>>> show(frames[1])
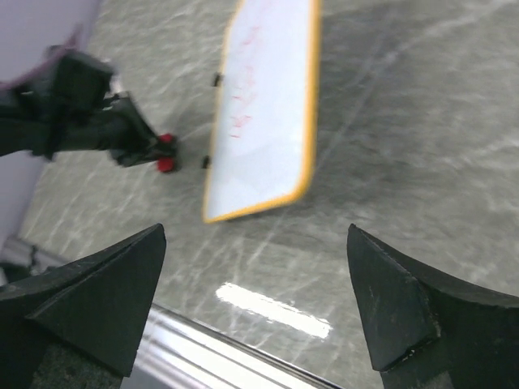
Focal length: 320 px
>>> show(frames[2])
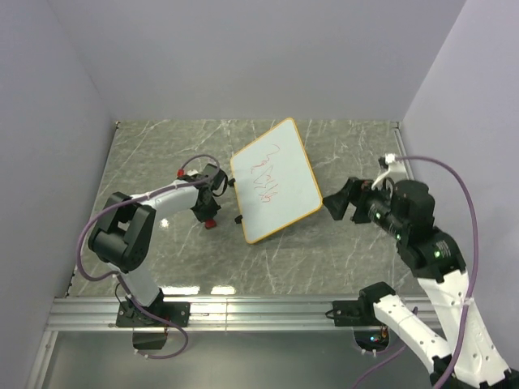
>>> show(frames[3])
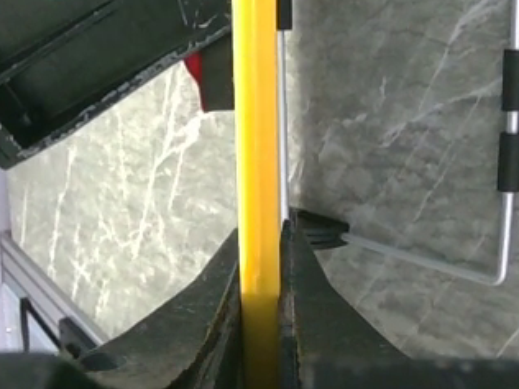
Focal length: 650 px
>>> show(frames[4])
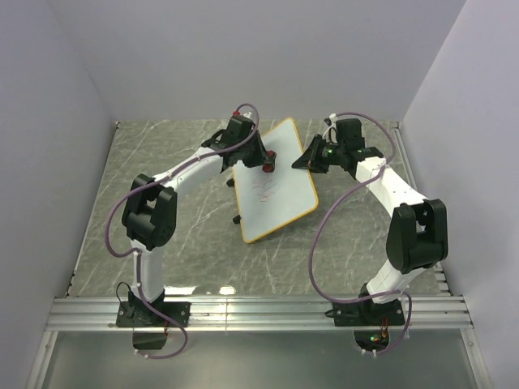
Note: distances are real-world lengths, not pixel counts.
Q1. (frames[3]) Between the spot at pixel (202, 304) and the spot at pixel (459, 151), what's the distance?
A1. ~23.1 centimeters

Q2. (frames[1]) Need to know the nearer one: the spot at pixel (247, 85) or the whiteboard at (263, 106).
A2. the whiteboard at (263, 106)

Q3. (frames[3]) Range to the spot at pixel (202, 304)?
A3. ~9.7 centimeters

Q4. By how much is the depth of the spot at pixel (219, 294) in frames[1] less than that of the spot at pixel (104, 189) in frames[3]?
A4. 13.4 centimeters

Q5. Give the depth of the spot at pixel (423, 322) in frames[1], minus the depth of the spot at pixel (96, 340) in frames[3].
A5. -60.8 centimeters

